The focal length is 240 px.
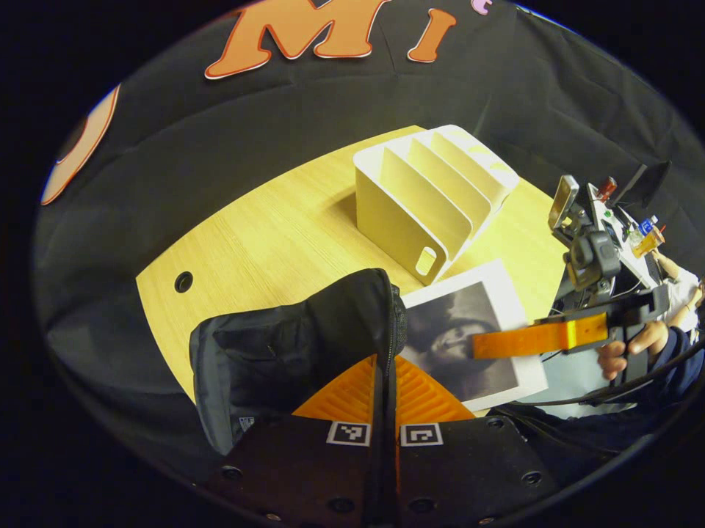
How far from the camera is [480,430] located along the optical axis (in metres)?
0.054

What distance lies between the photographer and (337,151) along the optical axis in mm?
709

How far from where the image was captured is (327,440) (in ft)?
0.191

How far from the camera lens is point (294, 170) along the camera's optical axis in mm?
659

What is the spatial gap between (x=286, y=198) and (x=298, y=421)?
1.993ft

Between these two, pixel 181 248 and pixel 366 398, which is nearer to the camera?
pixel 366 398

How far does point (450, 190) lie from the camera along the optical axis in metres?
0.463

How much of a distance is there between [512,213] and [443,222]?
1.244ft

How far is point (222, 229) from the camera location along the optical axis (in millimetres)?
539

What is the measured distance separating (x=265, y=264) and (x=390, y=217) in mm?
289

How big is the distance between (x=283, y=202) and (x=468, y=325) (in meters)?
0.541

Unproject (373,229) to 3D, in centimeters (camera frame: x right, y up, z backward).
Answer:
(4.3, 8.3, -48.3)

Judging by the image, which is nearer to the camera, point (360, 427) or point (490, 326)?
point (360, 427)

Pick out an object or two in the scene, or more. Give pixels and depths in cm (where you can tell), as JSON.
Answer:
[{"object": "black schoolbag", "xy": [288, 352]}, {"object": "white bookshelf", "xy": [428, 191], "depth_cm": 38.3}, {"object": "wooden worktop", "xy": [266, 235], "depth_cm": 53.1}]

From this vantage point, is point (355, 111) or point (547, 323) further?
point (355, 111)

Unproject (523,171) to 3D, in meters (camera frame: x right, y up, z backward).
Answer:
(0.771, 0.499, -0.790)

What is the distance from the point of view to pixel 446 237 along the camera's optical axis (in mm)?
431

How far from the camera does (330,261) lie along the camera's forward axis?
1.647ft
